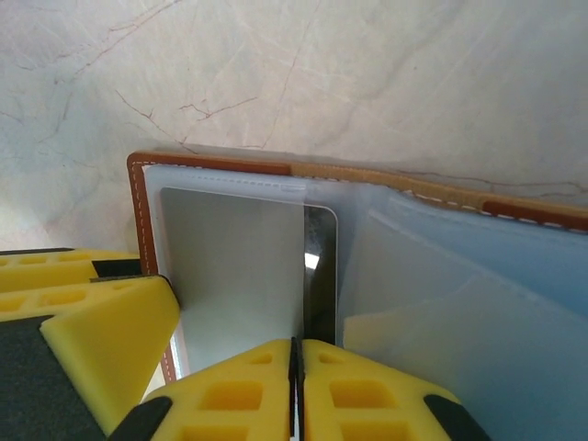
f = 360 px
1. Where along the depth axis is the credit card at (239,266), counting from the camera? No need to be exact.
approx. 4 inches
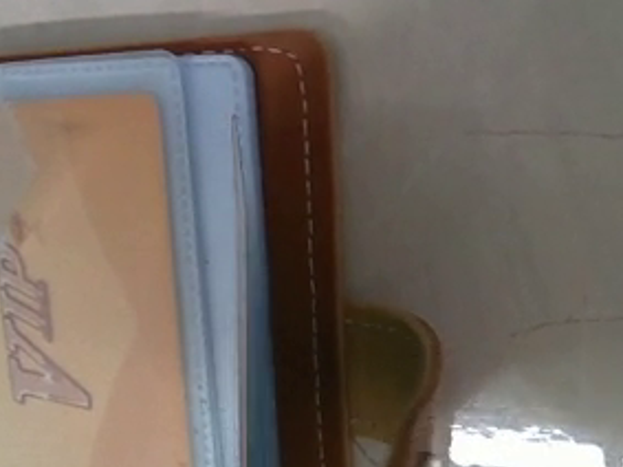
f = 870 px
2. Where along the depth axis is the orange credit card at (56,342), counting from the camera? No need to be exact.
approx. 5 inches
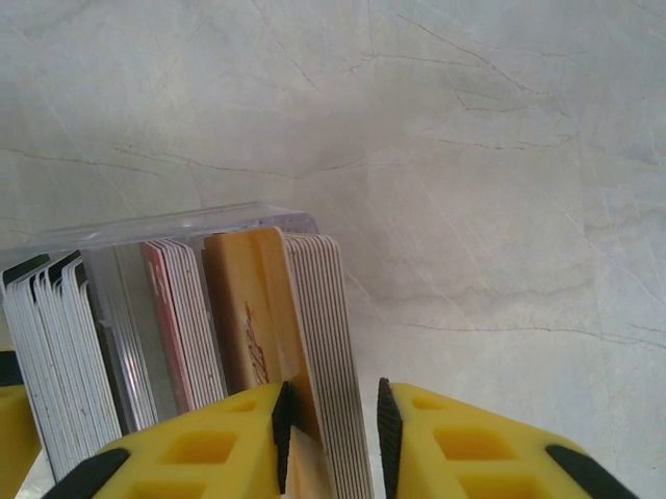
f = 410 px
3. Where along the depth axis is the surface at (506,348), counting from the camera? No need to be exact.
approx. 7 inches
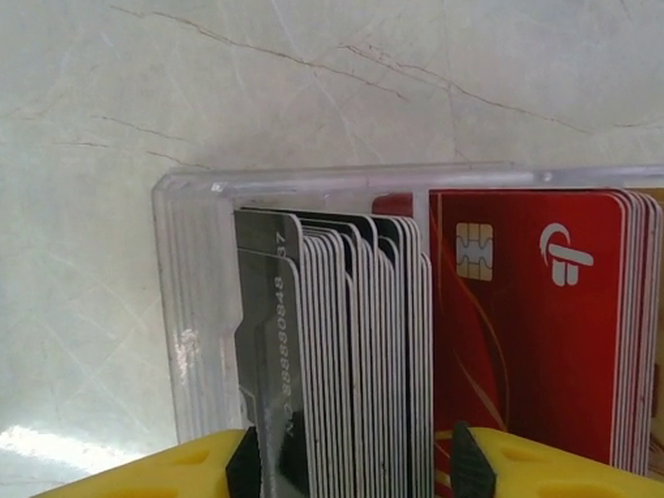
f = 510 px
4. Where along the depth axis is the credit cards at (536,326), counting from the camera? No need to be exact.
approx. 4 inches
